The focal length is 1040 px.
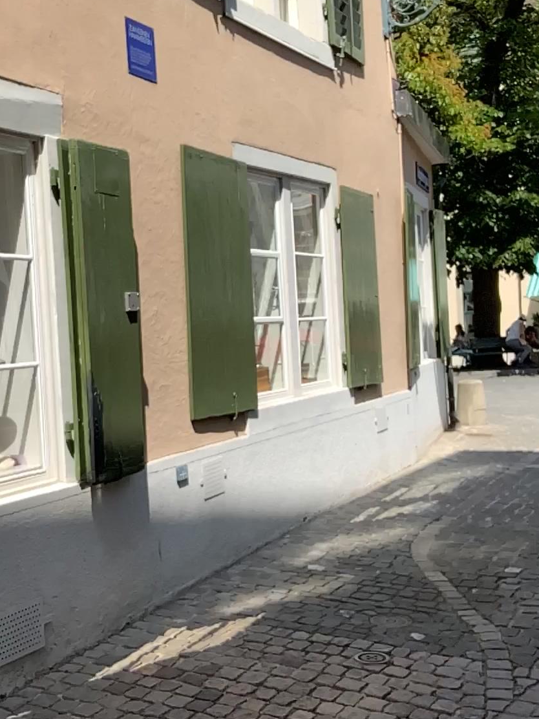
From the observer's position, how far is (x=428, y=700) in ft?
12.8

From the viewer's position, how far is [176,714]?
380 centimetres

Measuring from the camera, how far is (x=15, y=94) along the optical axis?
165 inches

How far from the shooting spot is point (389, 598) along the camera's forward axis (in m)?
5.04

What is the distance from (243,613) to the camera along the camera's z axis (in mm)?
4896

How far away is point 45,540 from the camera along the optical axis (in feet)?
14.3

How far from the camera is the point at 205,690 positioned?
4.01 meters

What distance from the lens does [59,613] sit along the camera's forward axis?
172 inches

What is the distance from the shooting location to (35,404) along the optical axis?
451 centimetres
